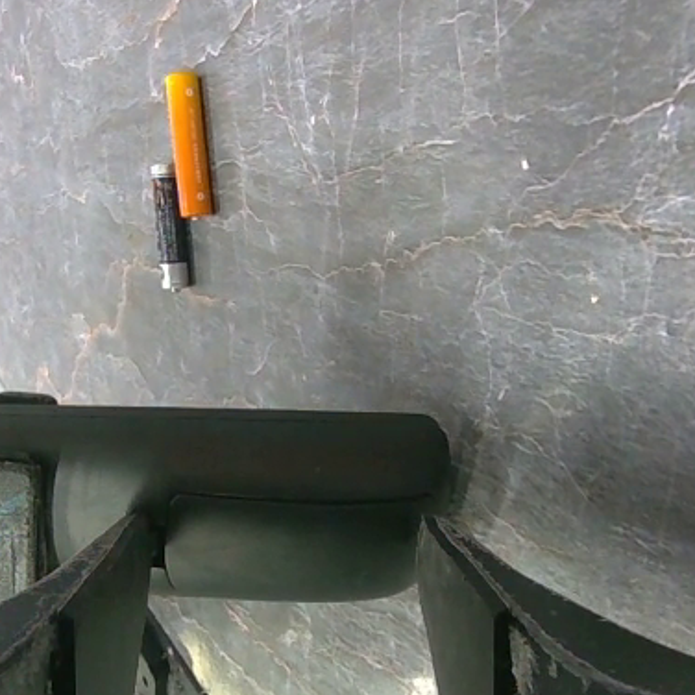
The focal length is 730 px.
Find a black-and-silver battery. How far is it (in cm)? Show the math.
Pixel: (172, 228)
Opposite edges: (165, 163), (178, 288)
Size in pixels = sqrt((178 - 165)**2 + (288 - 163)**2) = 126 px
Real size ~ 4.1 cm
Depth = focal length * real size / size in pixels = 730 * 4.1 / 126 = 23.8 cm
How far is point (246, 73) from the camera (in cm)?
20.3
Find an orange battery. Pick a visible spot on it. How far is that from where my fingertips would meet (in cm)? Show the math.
Where the fingertips would meet: pixel (283, 531), depth ~ 14.9 cm
Orange battery: pixel (183, 98), depth ~ 22.0 cm
Forward = object depth - fingertip depth = 22.0 - 14.9 = 7.1 cm
Right of the fingertips ~ -3.2 cm
Down from the fingertips ~ -12.4 cm
Distance = sqrt(forward**2 + right**2 + down**2) = sqrt(7.1**2 + (-3.2)**2 + (-12.4)**2) = 14.6 cm
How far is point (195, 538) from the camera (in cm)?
14.9
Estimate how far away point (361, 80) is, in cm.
16.6
